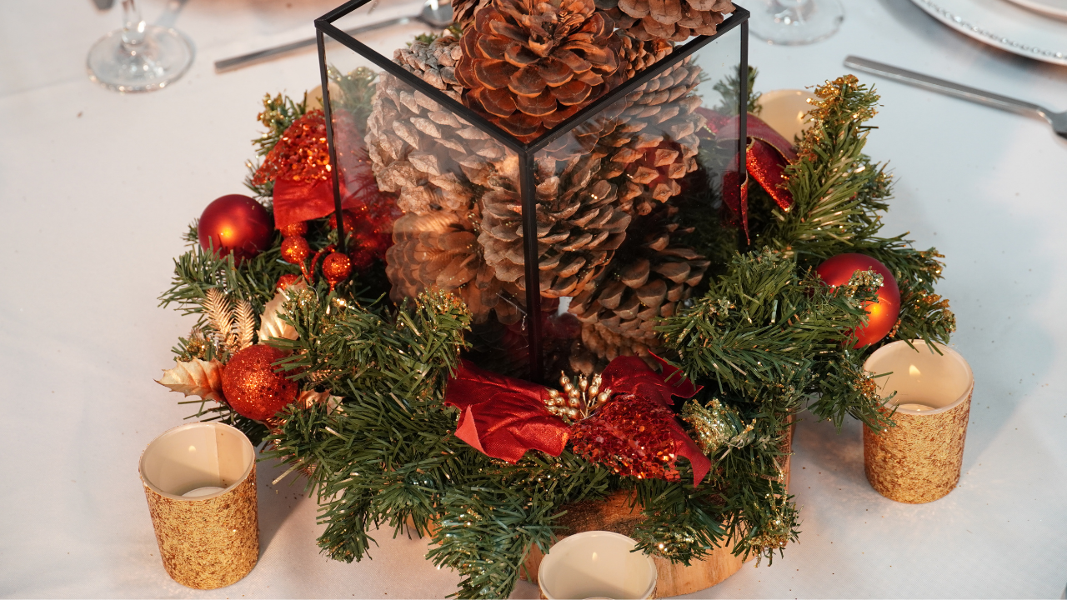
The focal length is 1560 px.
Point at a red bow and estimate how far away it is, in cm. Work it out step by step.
Pixel: (594, 437)
Edges: (445, 402), (688, 436)
Size in the image = √((688 - 445)² + (436 - 402)²) = 245 px
True size ≈ 11.6 cm
Depth = focal length × true size / size in the image = 1560 × 11.6 / 245 = 73.9 cm
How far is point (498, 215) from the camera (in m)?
0.71
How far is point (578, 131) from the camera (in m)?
0.70
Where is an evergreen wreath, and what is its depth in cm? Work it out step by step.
Pixel: (711, 338)
Edges: (204, 418), (945, 312)
Size in the image = √((945 - 204)² + (418 - 312)²) = 749 px
True size ≈ 36.5 cm
Depth = focal length × true size / size in the image = 1560 × 36.5 / 749 = 76.0 cm
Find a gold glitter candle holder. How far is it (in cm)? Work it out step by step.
Pixel: (204, 502)
Edges: (193, 422), (214, 587)
Size in the image = √((214 - 193)² + (587 - 422)²) = 166 px
True size ≈ 8.2 cm
Depth = focal length × true size / size in the image = 1560 × 8.2 / 166 = 77.1 cm
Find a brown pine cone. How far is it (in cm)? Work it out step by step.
Pixel: (423, 133)
Edges: (418, 42), (430, 211)
Size in the image = √((430 - 418)² + (211 - 42)²) = 169 px
True size ≈ 8.0 cm
Depth = focal length × true size / size in the image = 1560 × 8.0 / 169 = 73.8 cm
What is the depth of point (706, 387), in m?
0.78
